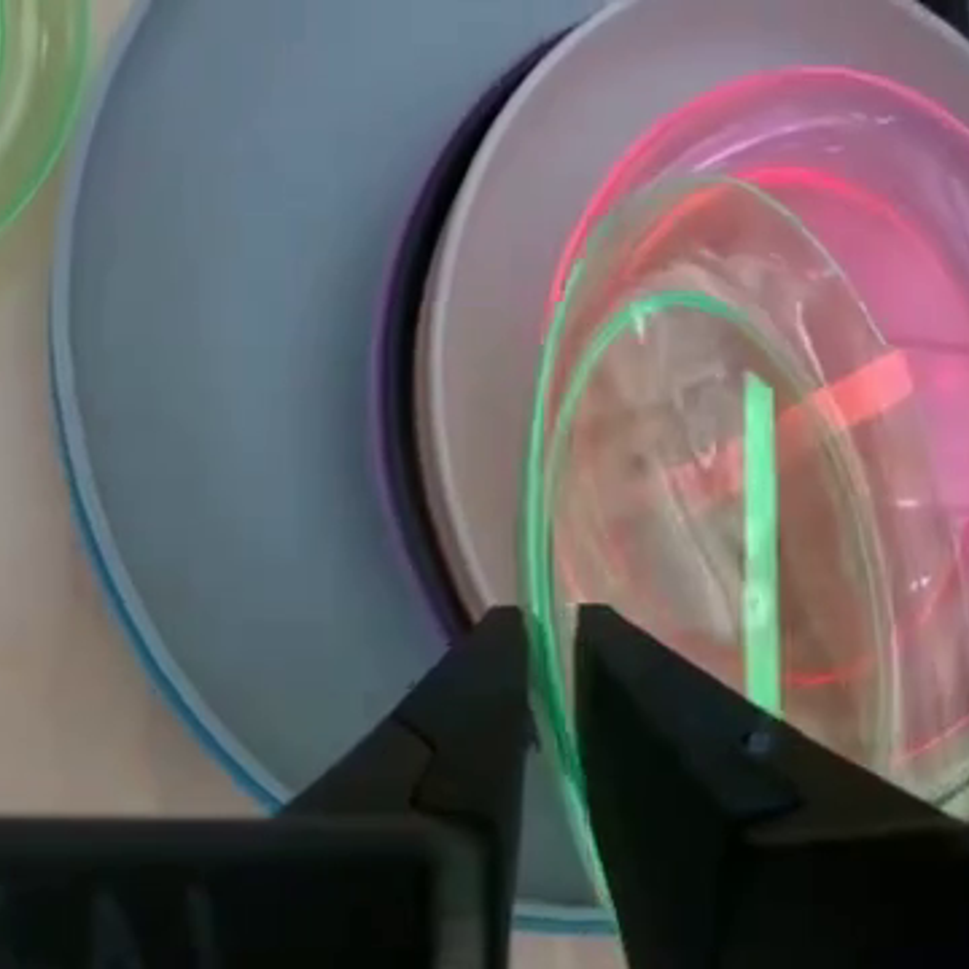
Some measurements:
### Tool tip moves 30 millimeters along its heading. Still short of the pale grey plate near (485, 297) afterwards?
yep

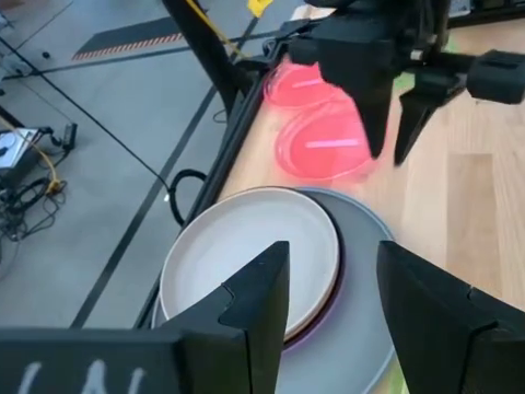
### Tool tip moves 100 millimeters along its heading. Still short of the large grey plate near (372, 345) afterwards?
yep

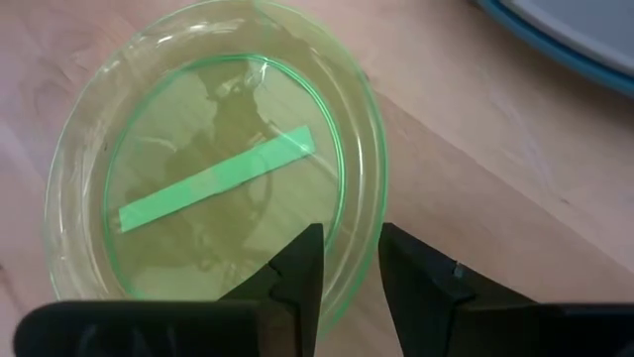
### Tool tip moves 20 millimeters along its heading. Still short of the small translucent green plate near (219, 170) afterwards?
yep

